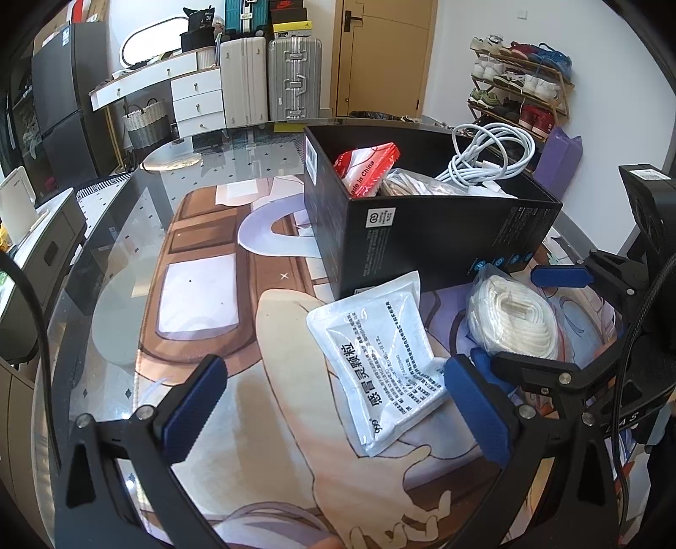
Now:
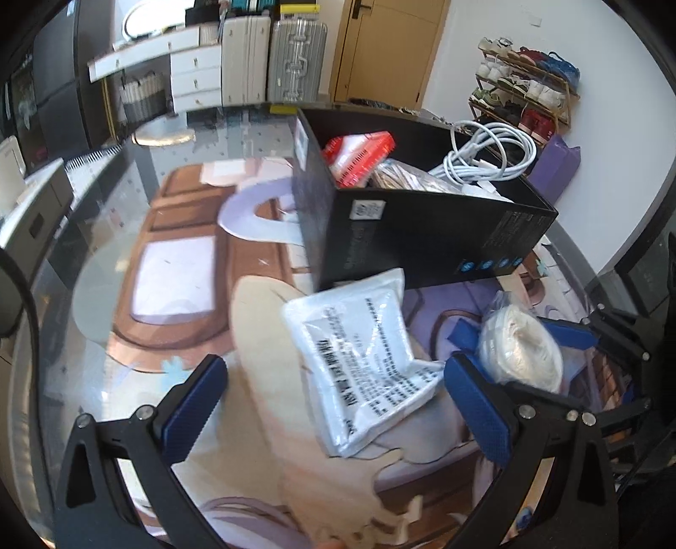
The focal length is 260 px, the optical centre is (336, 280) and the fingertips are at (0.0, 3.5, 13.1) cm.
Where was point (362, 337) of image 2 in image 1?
[383, 340]
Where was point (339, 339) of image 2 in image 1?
[362, 343]
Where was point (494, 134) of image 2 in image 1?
[494, 134]
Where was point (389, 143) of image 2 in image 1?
[394, 153]
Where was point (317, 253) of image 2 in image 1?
[335, 263]
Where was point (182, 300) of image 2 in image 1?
[207, 316]
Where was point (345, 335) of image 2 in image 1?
[367, 338]
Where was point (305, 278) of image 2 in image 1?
[325, 288]
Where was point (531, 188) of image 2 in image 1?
[534, 183]
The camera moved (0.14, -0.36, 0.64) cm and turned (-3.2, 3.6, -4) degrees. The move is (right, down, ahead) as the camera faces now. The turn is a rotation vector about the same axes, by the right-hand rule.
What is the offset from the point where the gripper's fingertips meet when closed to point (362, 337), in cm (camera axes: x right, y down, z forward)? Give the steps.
Match in image 1: (383, 340)
Lens distortion: small
Without the rotation = (383, 340) rotated by (3.2, -3.6, 4) degrees = (362, 327)
Disparity in y = 327 − 337 = -10 px
Pixels from centre = 327 − 280 = 47 px
Depth = (focal length × move down − pixels from centre × move ahead) ÷ disparity = (260 × (-0.36) − 47 × 0.64) ÷ (-10) = (-93.6 − 30.08) ÷ (-10) = -123.68 ÷ (-10) = 12.4 cm
Right of the camera = (x − centre x) × depth ÷ focal length = (362 − 336) × 12.4 ÷ 260 = 1.2 cm
Down from the camera = (y − centre y) × depth ÷ focal length = (337 − 280) × 12.4 ÷ 260 = 2.7 cm
Offset = (right, down, depth) − fingertips = (1.2, 2.7, 12.4) − (0.0, 3.5, 13.1) = (1.2, -0.8, -0.7) cm
If I closed now, would that point be between the fingertips? yes
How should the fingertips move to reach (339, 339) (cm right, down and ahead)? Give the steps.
Match in image 1: (362, 343)
Lens distortion: small
Without the rotation = (362, 343) rotated by (3.2, -3.6, 4) degrees = (342, 329)
Disparity in y = 329 − 339 = -10 px
Pixels from centre = 329 − 280 = 49 px
Depth = (focal length × move down − pixels from centre × move ahead) ÷ disparity = (260 × (-0.36) − 49 × 0.64) ÷ (-10) = (-93.6 − 31.36) ÷ (-10) = -124.96 ÷ (-10) = 12.5 cm
Right of the camera = (x − centre x) × depth ÷ focal length = (339 − 336) × 12.5 ÷ 260 = 0.1 cm
Down from the camera = (y − centre y) × depth ÷ focal length = (339 − 280) × 12.5 ÷ 260 = 2.8 cm
Offset = (right, down, depth) − fingertips = (0.1, 2.8, 12.5) − (0.0, 3.5, 13.1) = (0.1, -0.7, -0.6) cm
If I closed now, would that point be between the fingertips? yes
